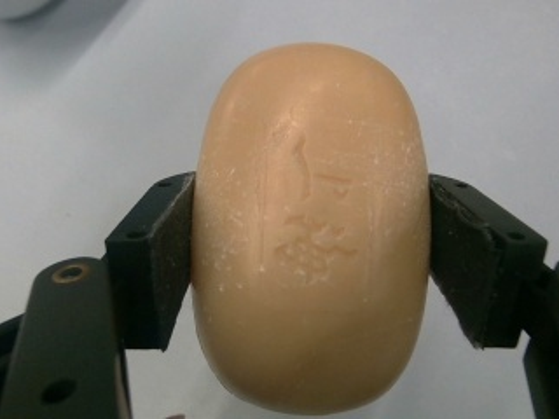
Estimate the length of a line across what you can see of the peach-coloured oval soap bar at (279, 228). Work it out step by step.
Real size ≈ 5.4 cm
Endpoints: (193, 228), (428, 228)
Size in pixels = 428 - 193 = 235 px
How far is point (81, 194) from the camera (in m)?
0.189
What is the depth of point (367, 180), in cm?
8.0
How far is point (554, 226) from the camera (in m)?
0.177
